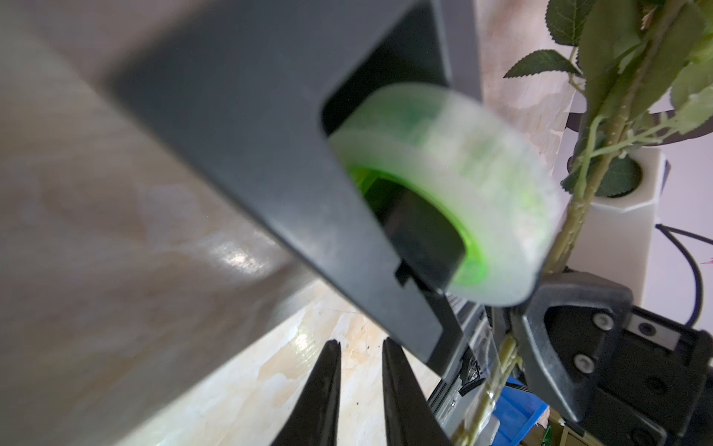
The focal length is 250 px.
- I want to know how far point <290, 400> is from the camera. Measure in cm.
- 12.0 cm
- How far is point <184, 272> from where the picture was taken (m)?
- 0.072 m
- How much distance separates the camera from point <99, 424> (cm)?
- 6.7 cm
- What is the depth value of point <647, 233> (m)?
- 0.135 m
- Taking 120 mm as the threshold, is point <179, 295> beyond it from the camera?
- no
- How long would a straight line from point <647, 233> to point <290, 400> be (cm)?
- 20.4 cm
